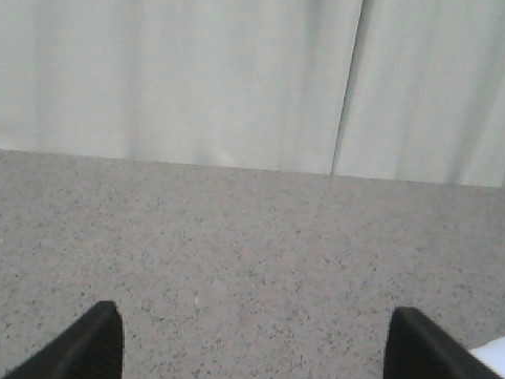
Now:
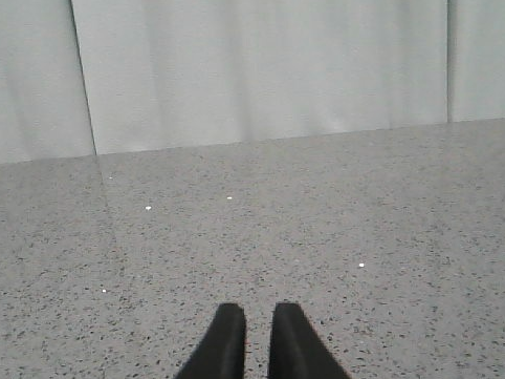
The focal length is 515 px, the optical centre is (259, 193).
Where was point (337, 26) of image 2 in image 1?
[244, 63]
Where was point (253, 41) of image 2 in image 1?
[154, 58]
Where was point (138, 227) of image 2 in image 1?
out of view
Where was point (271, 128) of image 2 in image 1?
[160, 149]
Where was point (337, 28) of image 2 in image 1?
[243, 66]
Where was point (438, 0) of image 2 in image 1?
[342, 60]
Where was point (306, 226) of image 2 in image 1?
[173, 293]
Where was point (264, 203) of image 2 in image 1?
[134, 252]
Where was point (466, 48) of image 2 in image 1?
[359, 110]
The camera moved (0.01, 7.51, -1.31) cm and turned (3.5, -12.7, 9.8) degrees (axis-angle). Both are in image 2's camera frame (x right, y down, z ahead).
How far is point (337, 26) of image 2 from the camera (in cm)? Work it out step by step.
Match in image 1: (244, 63)
Lens distortion: small
Corrected for the turn = (244, 63) rotated by (-3.5, 12.7, -9.8) degrees = (339, 89)
Shift in y = 89 − 26 = 63 px
Pixels from centre = 89 − 193 = -104 px
Depth = (focal length × move down − pixels from centre × move ahead) ÷ shift = (515 × 7.51 − (-104) × (-1.31)) ÷ 63 = (3867.65 − 136.24) ÷ 63 = 3731.41 ÷ 63 = 59.2 cm
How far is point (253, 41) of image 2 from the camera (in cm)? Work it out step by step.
Match in image 1: (154, 58)
Lens distortion: small
Corrected for the turn = (154, 58) rotated by (-3.5, 12.7, -9.8) degrees = (252, 103)
Shift in y = 103 − 41 = 62 px
Pixels from centre = 103 − 193 = -90 px
Depth = (focal length × move down − pixels from centre × move ahead) ÷ shift = (515 × 7.51 − (-90) × (-1.31)) ÷ 62 = (3867.65 − 117.9) ÷ 62 = 3749.75 ÷ 62 = 60.5 cm
